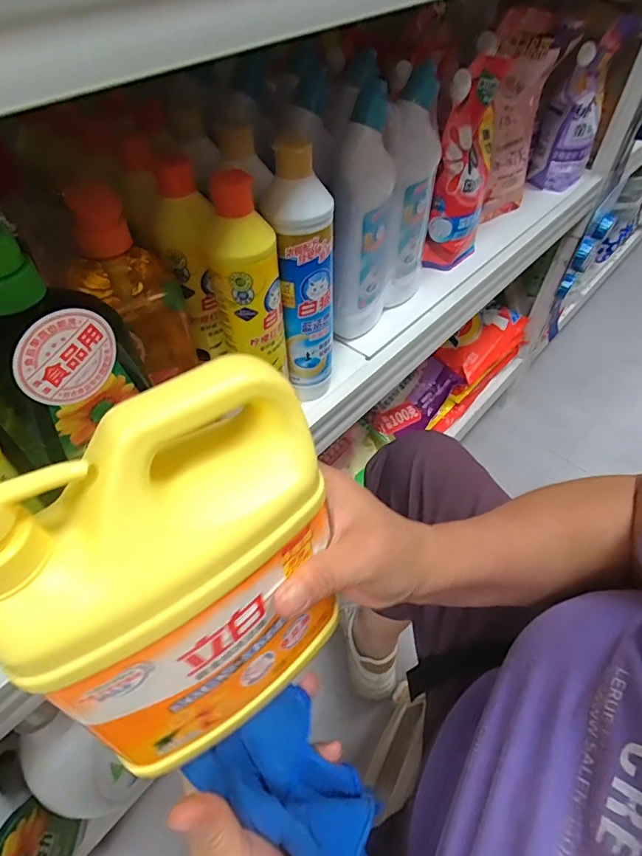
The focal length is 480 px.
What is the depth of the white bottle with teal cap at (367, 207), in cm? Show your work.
Edges: (363, 83), (363, 334)
True span ≈ 26.9 cm
Apparent span = 334 - 83 = 251 px
Depth = focal length · true span / apparent span = 480 · 26.9 / 251 = 51.4 cm
